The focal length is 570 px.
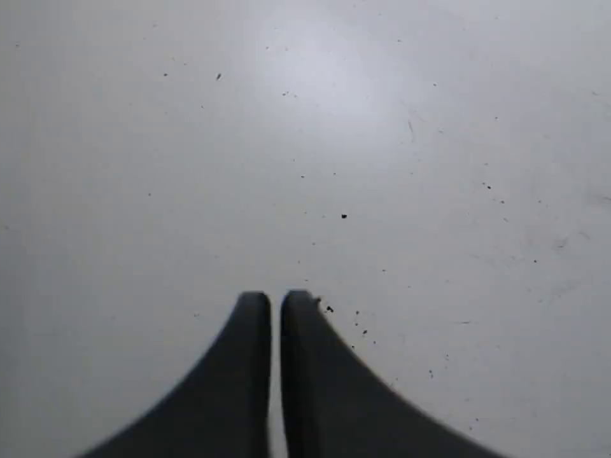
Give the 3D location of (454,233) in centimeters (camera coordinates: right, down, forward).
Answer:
(8.0, 0.2, 31.8)

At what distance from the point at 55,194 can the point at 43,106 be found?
49 mm

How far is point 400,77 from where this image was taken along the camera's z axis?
339 mm

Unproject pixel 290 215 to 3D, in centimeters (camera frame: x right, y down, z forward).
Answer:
(-0.8, -0.7, 30.0)

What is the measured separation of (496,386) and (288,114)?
0.177m

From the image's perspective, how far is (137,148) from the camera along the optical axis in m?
0.291

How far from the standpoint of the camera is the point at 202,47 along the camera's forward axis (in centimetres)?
31.5

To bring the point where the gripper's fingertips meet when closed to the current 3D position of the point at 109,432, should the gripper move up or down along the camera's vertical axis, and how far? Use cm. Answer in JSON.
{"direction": "down", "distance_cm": 6.7}

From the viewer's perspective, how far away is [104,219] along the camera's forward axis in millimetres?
277

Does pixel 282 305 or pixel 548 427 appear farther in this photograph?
pixel 548 427

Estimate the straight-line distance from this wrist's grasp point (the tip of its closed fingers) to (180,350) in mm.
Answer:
159

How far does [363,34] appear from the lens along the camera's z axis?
342mm

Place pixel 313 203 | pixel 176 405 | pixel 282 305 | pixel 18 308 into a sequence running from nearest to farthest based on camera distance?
pixel 176 405 < pixel 282 305 < pixel 18 308 < pixel 313 203

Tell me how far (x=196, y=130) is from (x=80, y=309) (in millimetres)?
108

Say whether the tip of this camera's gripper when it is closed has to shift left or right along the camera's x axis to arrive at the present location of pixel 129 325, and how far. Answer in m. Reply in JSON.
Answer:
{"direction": "left", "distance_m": 0.076}

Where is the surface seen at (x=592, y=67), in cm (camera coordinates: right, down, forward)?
(18.0, -10.2, 37.1)

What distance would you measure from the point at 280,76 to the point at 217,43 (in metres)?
0.040

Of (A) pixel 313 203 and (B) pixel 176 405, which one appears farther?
(A) pixel 313 203

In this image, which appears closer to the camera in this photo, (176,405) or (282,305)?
(176,405)

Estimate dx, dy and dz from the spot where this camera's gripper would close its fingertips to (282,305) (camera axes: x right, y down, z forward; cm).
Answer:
(0.2, -0.8, -1.4)

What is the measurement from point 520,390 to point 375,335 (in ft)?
0.256

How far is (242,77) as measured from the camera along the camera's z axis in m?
0.316

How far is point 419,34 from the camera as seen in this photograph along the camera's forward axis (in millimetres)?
351

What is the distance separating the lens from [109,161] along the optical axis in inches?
11.24

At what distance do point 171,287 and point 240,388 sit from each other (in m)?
0.205

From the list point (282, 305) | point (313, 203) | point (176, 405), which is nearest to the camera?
point (176, 405)

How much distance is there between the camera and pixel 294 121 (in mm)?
315
